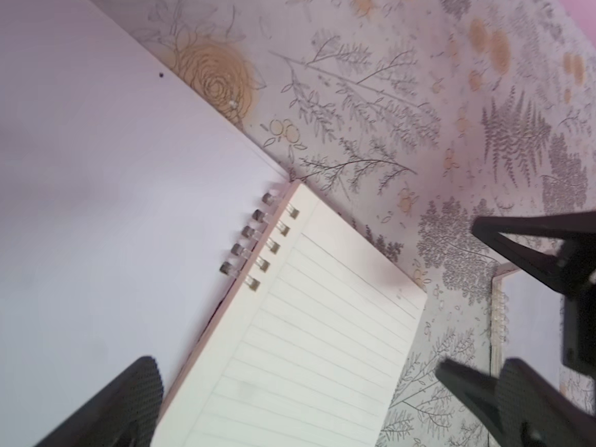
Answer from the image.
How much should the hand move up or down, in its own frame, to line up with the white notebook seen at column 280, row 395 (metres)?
0.09 metres down
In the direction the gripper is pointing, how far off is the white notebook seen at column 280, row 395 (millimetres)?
53 millimetres
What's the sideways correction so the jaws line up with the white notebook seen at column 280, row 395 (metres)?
0.03 metres left
